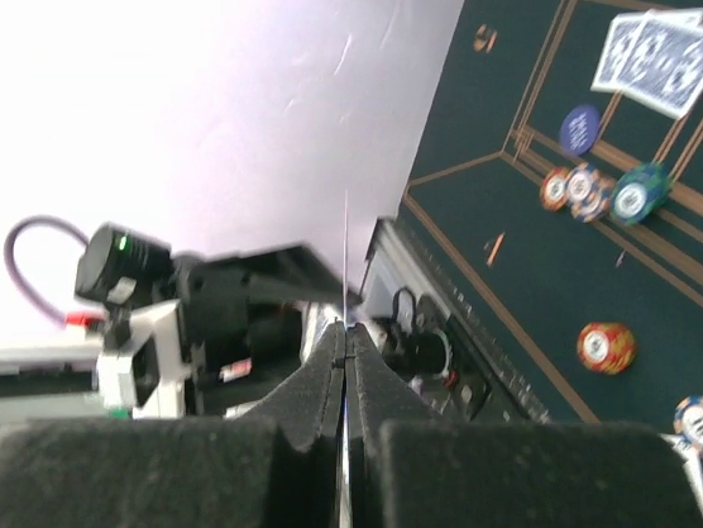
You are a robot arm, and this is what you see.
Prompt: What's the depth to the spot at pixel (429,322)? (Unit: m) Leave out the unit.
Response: 0.750

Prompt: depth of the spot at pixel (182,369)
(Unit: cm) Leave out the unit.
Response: 36.9

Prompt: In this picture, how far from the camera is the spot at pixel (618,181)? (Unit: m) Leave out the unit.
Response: 0.421

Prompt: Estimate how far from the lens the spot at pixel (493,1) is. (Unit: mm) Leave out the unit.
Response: 626

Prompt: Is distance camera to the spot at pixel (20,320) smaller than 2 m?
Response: Yes

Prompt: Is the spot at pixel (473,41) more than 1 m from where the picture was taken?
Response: No

